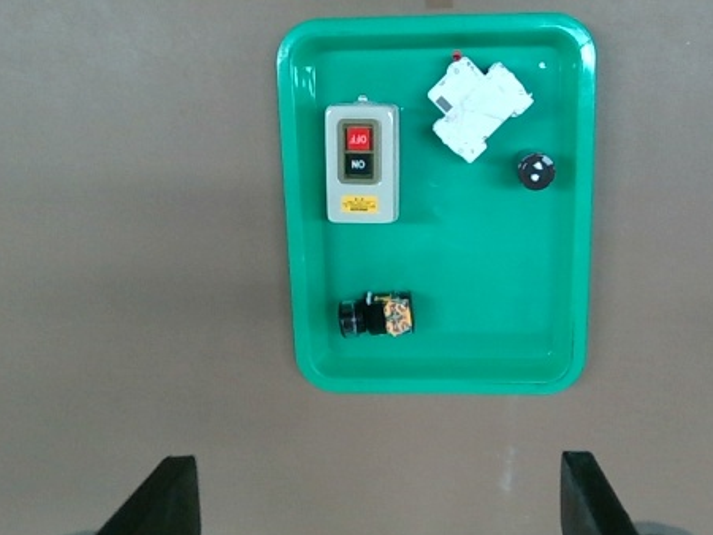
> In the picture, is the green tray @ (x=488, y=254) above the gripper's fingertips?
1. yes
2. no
1. yes
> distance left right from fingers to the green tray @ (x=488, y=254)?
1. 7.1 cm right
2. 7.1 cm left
1. 7.1 cm right
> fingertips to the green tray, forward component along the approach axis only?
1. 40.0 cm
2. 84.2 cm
1. 40.0 cm
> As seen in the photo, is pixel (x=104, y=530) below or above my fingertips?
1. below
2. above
1. below
